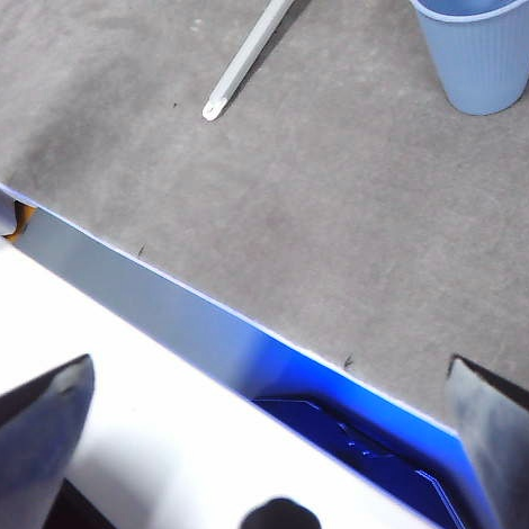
Q: how much distance between gripper fingers and the ribbed blue plastic cup
In cm, please. Number only.
A: 25.3
